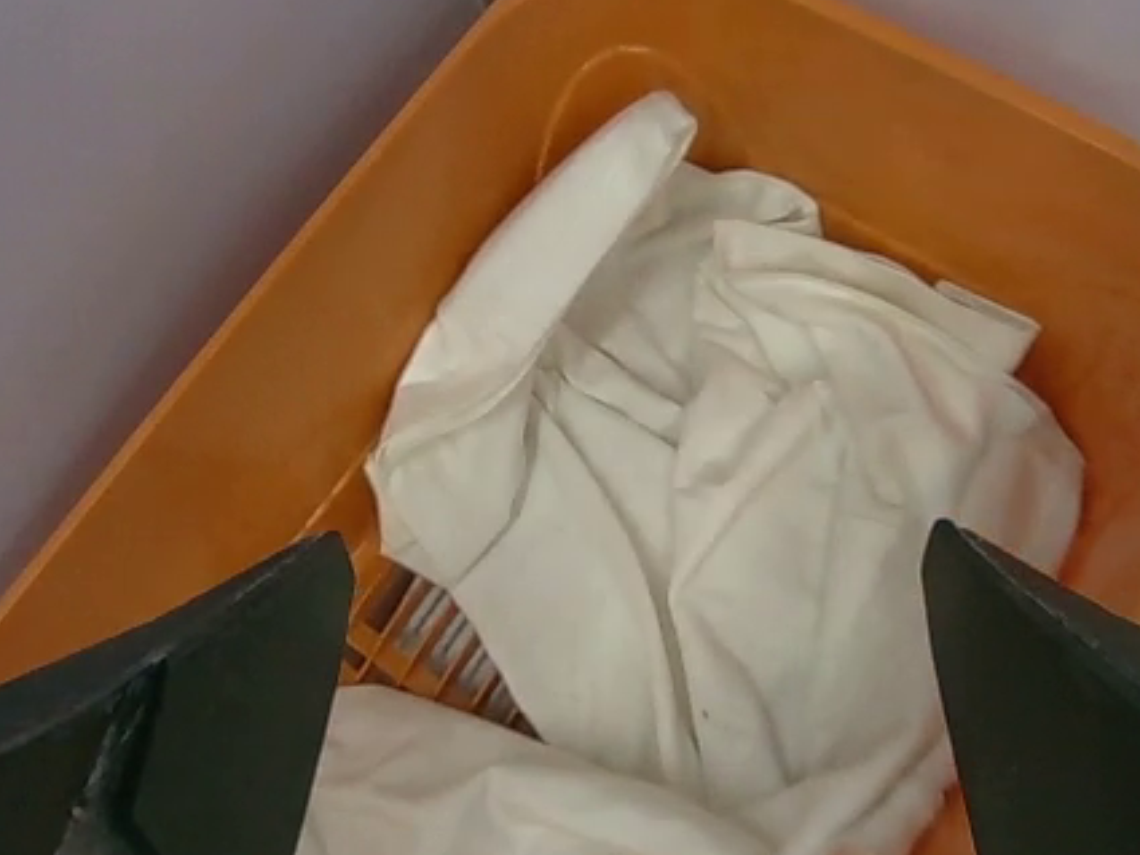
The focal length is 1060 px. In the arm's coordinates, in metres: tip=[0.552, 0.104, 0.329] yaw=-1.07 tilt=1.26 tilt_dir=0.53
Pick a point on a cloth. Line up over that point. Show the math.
Cloth: pixel (685, 430)
Going straight down, the gripper lands at: (708, 735)
Error right in the picture ≈ -0.006 m
Error up in the picture ≈ 0.121 m
Picture right, in the arm's axes = (cos(yaw), sin(yaw)) = (cos(-1.07), sin(-1.07)) = (0.480, -0.877)
Picture up, in the arm's axes = (-sin(yaw), cos(yaw)) = (0.877, 0.480)
Move = error right × picture right + error up × picture up = -0.006 × (0.480, -0.877) + 0.121 × (0.877, 0.480) = (0.103, 0.063) m
New position = tip + move = (0.552, 0.104) + (0.103, 0.063) = (0.655, 0.167) m
Length of the move = √(0.103² + 0.063²) = 0.121 m
Lined up to begin with (within 0.02 m)? 0.121 ≥ 0.02, so no
